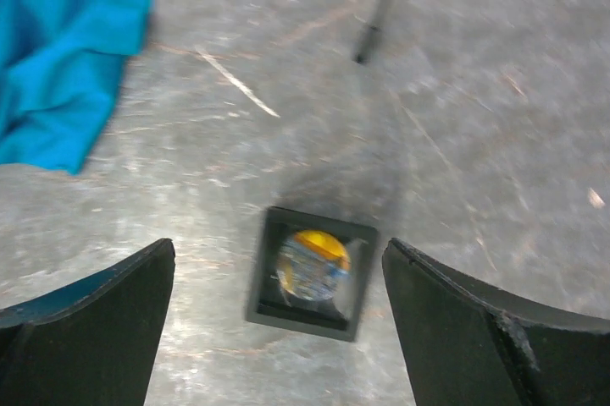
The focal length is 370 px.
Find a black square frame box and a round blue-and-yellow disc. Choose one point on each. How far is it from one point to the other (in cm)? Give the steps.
Black square frame box: pixel (327, 317), depth ≈ 23.3 cm
Round blue-and-yellow disc: pixel (312, 262), depth ≈ 22.3 cm
Difference in the image plane ≈ 3.8 cm
Depth difference = 23.3 − 22.3 = 1.0 cm
Distance = √(difference in the image plane² + depth difference²) = √(3.8² + 1.0²) = 3.9 cm
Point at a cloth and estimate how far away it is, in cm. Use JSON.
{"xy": [25, 57], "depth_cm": 22.5}
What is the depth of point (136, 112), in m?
0.243
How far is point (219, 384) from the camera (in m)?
0.248
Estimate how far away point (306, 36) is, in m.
0.230
